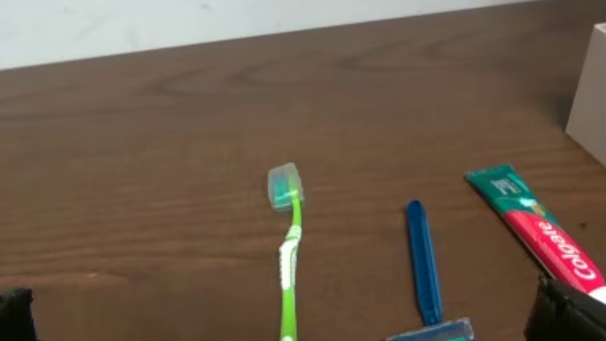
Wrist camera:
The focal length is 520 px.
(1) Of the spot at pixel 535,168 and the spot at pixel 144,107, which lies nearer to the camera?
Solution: The spot at pixel 535,168.
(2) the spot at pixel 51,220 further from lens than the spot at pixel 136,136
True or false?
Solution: False.
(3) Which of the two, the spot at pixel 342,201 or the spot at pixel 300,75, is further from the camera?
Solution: The spot at pixel 300,75.
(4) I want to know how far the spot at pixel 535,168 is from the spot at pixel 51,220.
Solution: Approximately 35.4 cm.
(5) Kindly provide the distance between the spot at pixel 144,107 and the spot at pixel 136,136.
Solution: Approximately 5.0 cm.
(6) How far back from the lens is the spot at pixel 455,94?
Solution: Approximately 48.0 cm.
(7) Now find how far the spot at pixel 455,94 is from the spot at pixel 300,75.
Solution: Approximately 15.1 cm.
